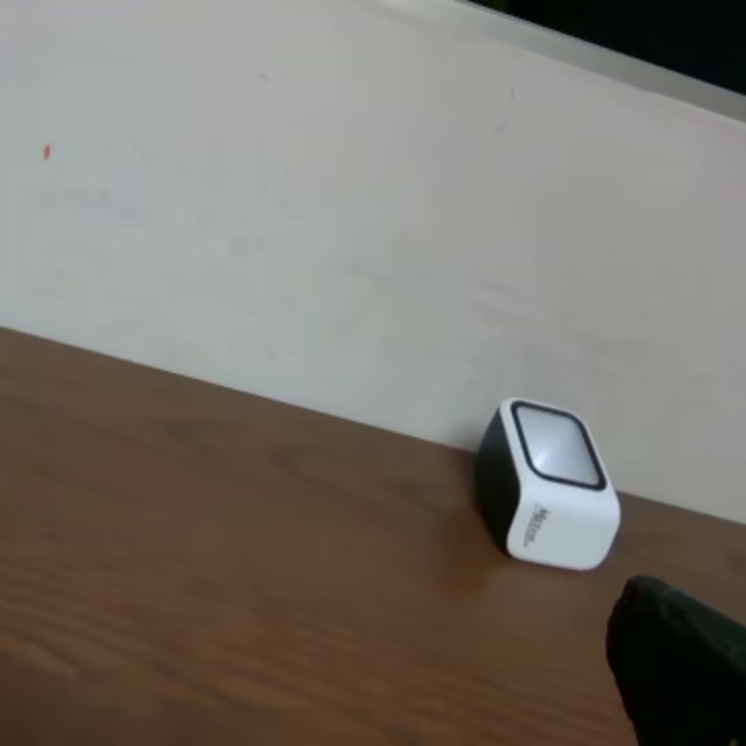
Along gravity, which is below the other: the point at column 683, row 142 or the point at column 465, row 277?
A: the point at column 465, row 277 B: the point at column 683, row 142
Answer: A
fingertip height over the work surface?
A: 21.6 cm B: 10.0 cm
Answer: A
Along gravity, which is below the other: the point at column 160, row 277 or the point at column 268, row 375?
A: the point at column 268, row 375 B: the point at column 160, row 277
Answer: A
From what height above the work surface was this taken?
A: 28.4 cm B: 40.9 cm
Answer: A
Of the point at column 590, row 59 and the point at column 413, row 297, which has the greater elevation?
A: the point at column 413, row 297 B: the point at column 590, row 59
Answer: B
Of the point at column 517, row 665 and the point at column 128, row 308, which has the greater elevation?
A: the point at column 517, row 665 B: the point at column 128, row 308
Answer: B
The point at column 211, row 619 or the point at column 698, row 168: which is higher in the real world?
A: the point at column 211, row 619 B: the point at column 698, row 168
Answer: B
